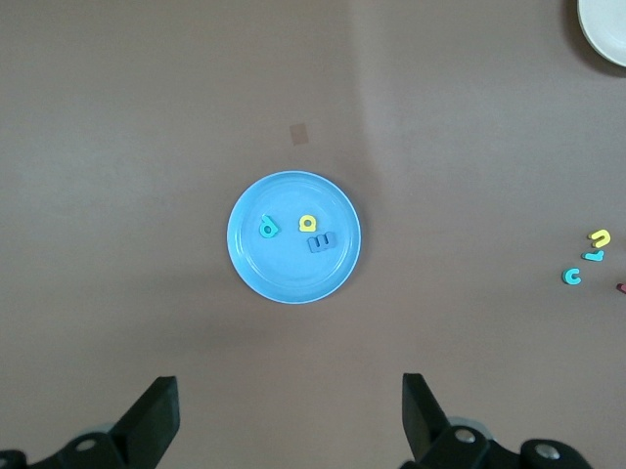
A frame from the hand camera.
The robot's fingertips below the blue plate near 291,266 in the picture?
Yes.

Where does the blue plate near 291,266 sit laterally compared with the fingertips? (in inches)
Left: 1 inch.

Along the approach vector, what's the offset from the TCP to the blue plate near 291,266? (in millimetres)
About 420 millimetres.

